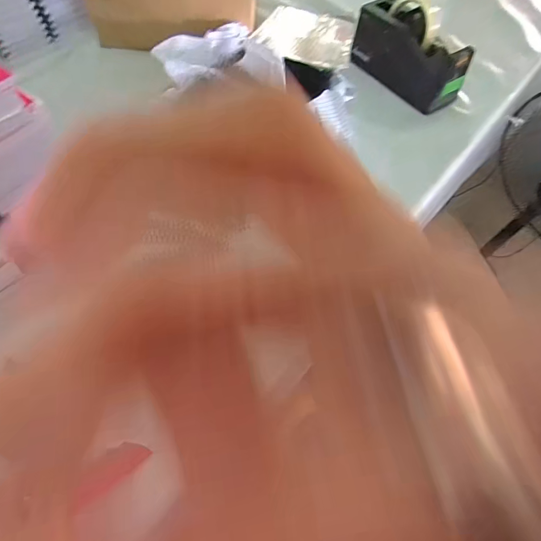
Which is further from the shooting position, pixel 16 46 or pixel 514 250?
pixel 514 250

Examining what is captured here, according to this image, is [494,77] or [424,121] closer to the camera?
[424,121]

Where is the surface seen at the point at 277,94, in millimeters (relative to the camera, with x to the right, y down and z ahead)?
(9, -241, 476)

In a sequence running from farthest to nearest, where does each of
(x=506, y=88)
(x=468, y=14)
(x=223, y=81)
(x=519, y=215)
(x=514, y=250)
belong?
(x=514, y=250), (x=519, y=215), (x=468, y=14), (x=506, y=88), (x=223, y=81)

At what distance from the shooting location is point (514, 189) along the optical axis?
899 millimetres

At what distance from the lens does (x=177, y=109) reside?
18.81 inches

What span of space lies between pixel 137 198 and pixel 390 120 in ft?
1.512

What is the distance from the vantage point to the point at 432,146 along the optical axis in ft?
2.012

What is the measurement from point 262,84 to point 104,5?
32.9cm

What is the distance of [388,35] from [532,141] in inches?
18.99

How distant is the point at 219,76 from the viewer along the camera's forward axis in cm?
47.4

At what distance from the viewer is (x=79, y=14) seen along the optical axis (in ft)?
2.025

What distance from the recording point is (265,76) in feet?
1.550

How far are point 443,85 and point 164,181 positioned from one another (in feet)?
1.503

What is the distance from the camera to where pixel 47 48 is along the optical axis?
616 mm

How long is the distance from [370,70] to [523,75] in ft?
1.018

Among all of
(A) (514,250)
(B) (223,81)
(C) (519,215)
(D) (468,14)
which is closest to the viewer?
(B) (223,81)

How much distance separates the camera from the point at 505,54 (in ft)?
2.323

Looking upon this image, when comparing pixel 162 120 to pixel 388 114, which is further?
pixel 388 114

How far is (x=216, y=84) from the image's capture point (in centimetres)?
47.7

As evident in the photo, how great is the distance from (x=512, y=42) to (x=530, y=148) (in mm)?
236

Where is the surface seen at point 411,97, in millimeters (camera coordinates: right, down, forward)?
(238, -295, 593)

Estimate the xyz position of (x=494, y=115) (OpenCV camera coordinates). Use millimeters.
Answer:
(376, -261, 590)
